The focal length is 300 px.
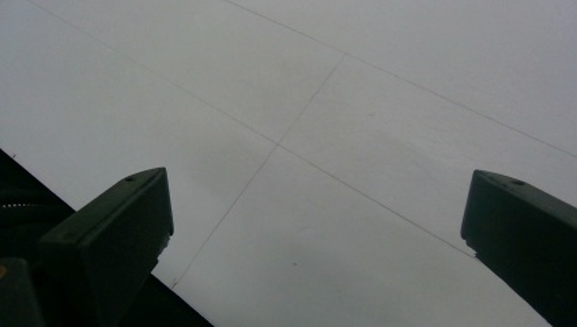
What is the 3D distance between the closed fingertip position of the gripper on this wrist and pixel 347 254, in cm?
8.0

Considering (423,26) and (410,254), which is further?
(423,26)

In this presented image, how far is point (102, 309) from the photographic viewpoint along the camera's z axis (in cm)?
6.1

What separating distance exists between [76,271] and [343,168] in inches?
6.19

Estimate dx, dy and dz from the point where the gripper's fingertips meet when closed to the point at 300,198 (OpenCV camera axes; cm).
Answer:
(-0.1, 1.6, 7.4)

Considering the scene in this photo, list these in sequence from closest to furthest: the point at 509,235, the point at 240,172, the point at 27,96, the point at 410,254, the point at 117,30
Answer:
the point at 509,235, the point at 410,254, the point at 240,172, the point at 27,96, the point at 117,30

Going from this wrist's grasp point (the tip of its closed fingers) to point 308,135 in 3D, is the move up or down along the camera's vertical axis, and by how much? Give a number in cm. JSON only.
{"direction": "up", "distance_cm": 2.5}

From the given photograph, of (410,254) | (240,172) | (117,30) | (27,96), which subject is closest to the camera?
(410,254)

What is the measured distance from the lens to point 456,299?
160mm

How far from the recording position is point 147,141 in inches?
8.22

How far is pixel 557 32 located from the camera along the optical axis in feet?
0.737

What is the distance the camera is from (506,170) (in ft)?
0.607

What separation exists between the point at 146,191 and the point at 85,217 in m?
0.016

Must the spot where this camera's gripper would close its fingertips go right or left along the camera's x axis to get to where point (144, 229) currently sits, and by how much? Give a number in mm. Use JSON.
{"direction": "left", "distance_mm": 47}

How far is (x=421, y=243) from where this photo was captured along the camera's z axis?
172 mm

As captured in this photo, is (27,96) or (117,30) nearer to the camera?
(27,96)

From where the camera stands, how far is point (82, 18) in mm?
260

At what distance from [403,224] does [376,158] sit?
0.146ft

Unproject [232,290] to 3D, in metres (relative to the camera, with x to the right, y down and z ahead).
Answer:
(-0.032, 0.073, 0.168)

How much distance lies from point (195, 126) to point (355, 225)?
0.129 metres

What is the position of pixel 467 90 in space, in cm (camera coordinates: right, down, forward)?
(12.8, -5.2, 20.9)

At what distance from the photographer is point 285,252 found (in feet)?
0.572

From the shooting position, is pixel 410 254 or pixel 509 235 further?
pixel 410 254

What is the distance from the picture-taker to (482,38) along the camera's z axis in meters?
0.226

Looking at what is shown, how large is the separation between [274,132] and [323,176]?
46mm

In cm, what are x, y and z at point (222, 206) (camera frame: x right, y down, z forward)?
(-4.1, 2.7, 18.8)

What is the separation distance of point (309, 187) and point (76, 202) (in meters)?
0.153
